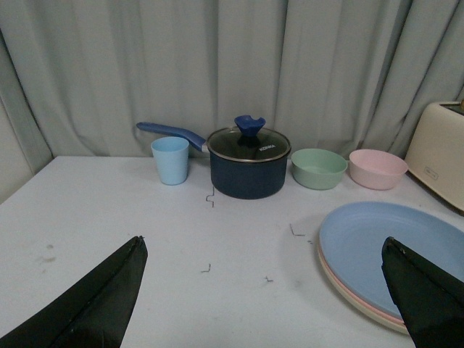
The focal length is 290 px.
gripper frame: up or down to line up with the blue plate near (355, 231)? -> down
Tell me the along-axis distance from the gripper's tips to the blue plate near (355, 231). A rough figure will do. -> 11 inches
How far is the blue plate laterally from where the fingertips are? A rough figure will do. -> right: 8 inches
